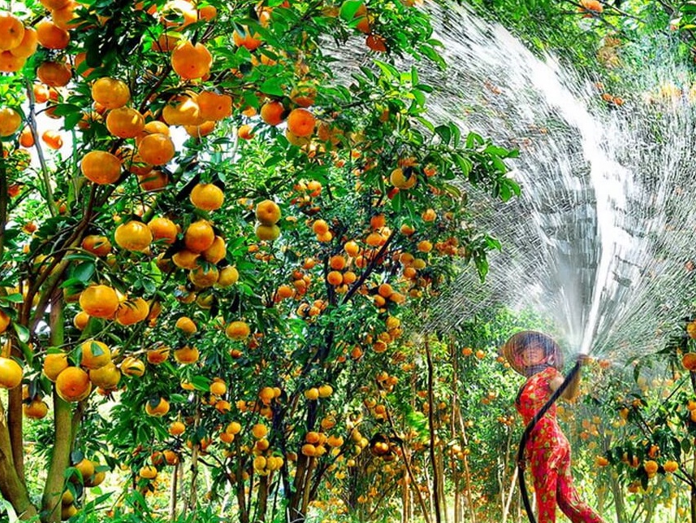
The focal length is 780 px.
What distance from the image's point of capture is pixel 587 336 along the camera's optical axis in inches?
169

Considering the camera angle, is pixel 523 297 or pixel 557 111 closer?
pixel 557 111

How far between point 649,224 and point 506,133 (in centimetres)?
84

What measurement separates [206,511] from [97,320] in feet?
2.29

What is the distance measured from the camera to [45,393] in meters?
2.16

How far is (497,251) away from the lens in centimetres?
467

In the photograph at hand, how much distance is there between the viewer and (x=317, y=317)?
3378mm

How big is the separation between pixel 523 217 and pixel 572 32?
1393 millimetres

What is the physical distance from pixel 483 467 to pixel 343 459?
2211mm

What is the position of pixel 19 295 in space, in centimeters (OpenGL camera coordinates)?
(-63, -7, -152)

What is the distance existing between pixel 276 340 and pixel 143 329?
132 cm

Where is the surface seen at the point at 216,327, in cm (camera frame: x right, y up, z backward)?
(-46, -23, -275)

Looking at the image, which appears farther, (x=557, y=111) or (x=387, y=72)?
(x=557, y=111)

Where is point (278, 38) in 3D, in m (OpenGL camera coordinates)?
(-0.13, 0.43, -1.51)

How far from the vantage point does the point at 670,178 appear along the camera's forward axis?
11.6ft

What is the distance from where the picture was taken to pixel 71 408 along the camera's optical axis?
2.08 m

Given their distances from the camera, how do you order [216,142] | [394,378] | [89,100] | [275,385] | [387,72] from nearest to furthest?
[89,100]
[387,72]
[216,142]
[275,385]
[394,378]

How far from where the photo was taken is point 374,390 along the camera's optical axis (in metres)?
5.00

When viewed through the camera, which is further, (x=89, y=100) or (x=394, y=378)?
(x=394, y=378)

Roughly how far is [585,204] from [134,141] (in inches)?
126

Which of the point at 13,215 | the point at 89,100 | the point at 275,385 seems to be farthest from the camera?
the point at 275,385

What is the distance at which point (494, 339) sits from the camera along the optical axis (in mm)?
6217

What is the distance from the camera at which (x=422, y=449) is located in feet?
20.4
